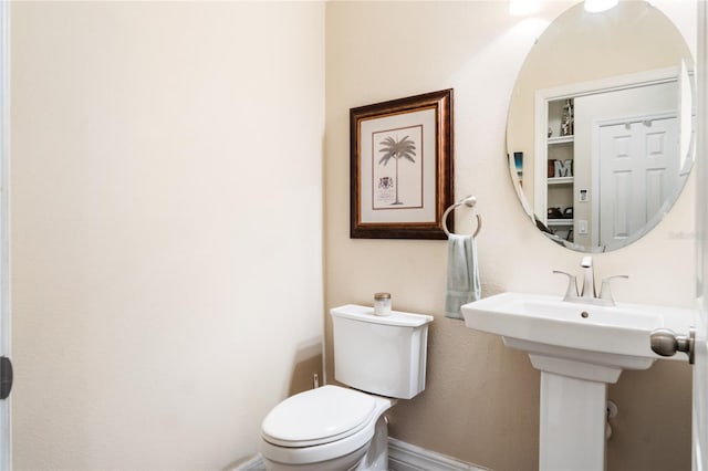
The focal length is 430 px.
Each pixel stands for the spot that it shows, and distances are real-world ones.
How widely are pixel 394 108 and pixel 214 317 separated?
124cm

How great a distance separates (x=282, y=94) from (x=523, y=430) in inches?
70.9

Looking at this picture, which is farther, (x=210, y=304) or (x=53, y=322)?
(x=210, y=304)

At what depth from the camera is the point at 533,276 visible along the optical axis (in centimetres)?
168

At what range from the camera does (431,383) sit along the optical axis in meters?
1.94

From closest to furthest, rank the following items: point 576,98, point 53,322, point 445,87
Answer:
1. point 53,322
2. point 576,98
3. point 445,87

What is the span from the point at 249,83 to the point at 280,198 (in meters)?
0.53

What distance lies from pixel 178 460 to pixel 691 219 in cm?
198

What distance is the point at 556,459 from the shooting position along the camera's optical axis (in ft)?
4.44

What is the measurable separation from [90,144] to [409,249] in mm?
1330

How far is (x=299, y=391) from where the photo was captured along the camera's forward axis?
2135 millimetres

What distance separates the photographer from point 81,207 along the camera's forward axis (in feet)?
4.43

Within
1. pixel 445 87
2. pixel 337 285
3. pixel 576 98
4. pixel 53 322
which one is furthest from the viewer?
pixel 337 285

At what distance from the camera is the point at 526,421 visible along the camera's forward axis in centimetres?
169

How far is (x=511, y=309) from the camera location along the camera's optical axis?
5.00 ft

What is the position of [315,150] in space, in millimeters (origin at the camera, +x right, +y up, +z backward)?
(-201, 445, -2268)

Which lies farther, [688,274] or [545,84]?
[545,84]

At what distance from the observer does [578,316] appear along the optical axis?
4.75ft

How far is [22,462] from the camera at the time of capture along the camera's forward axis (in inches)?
48.3

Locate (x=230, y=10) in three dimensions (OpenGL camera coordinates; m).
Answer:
(-0.51, 0.94, -1.80)

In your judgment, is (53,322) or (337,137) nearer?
(53,322)

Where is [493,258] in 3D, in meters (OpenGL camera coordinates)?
(0.58, -0.09, -1.78)

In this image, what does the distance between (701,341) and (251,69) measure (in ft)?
6.05
